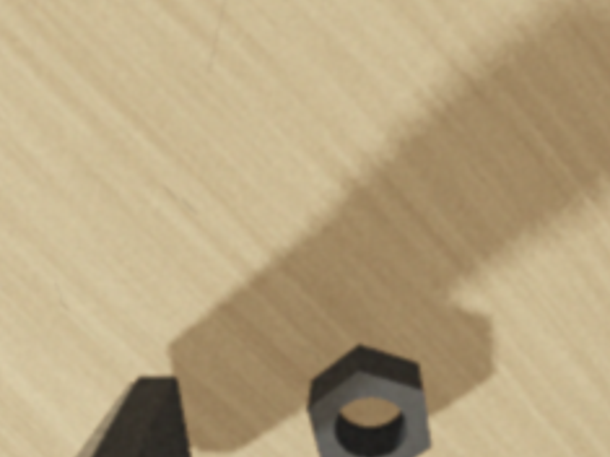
distance from point (22,196) to the nut at (359,440) (metres)? Round it.
0.07
I want to know how far the nut at (359,440) is from the camera. [metres] Round it.
0.10
Point (247,48) is how far from the camera (metres)? Round it.
0.09
Tell me if point (105,19) is nearer to the camera than 0.19 m.
Yes
need distance point (58,102) to point (76,305)
[metres] Round it.
0.04
Looking at this photo, what's the depth of point (22,196) (metres)? Round it.
0.10
Depth to point (190,323), please. [metres] Round it.
0.11
Point (58,102) is how far from the camera (metres)? Round it.
0.10
